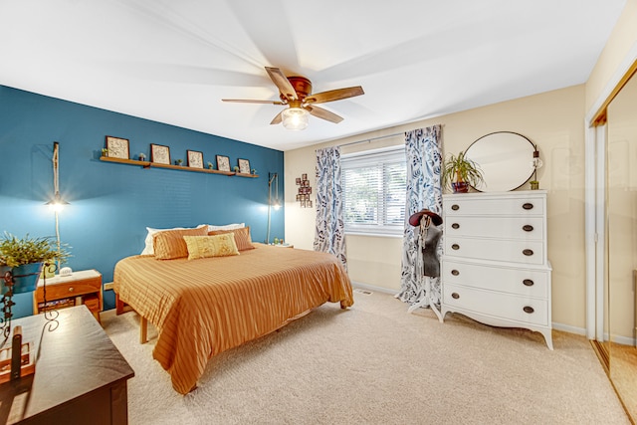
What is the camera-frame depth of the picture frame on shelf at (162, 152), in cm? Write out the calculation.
Edges: (160, 144), (160, 164)
True size across the line of sight ≈ 26.2 cm
Size in the image = 164 - 144 = 20 px
Focal length ≈ 270 px
Distance from the camera = focal length * true size / size in the image = 270 * 26.2 / 20 = 353.7 cm
